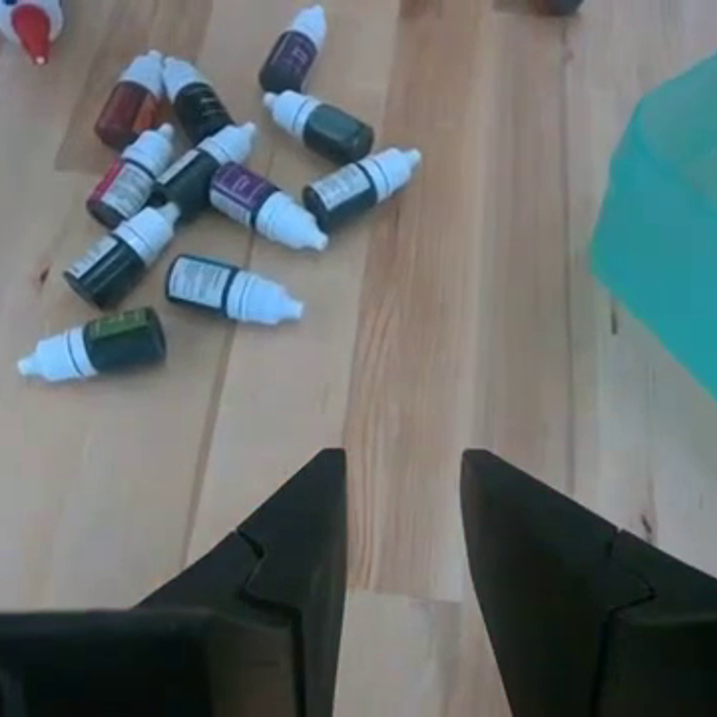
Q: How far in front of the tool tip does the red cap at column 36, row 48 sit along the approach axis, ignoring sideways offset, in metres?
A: It's 0.201m.
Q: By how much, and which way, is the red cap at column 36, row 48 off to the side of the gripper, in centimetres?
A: Around 13.9cm to the left.
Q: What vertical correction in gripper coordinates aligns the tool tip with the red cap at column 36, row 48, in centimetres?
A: Go 8.4cm up.
